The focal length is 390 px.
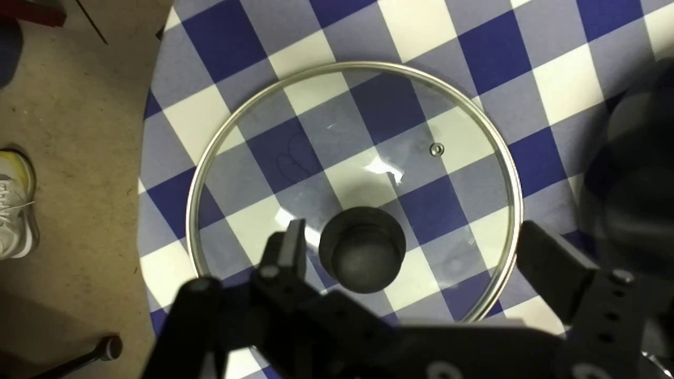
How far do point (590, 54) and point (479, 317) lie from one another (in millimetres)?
212

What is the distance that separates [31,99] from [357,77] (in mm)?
1022

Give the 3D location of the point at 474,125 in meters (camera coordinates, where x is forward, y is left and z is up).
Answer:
(0.277, -0.098, 0.047)

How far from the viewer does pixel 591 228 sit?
0.900ft

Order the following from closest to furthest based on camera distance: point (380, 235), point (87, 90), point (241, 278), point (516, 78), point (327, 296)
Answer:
point (327, 296), point (380, 235), point (516, 78), point (241, 278), point (87, 90)

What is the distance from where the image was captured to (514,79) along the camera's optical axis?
0.886 ft

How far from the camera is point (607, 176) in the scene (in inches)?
10.04

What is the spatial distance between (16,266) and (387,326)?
1313 mm

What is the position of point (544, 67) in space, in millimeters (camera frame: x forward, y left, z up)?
(269, -144, 86)

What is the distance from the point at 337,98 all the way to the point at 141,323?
109.9cm

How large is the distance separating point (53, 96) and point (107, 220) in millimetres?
328

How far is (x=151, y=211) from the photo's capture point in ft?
0.931

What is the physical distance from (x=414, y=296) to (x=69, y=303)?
1139 mm

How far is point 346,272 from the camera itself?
24.5 cm

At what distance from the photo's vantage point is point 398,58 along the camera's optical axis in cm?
26.3

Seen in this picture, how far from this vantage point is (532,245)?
0.150 metres

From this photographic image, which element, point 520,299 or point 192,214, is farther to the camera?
point 520,299

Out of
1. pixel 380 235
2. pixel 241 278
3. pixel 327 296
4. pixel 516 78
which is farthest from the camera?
pixel 241 278

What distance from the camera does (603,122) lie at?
0.280 metres

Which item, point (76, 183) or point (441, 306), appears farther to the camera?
point (76, 183)

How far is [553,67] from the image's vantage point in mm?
269

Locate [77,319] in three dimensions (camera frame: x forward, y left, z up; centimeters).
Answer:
(109.3, 73.5, -36.6)

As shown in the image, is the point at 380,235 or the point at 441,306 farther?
the point at 441,306
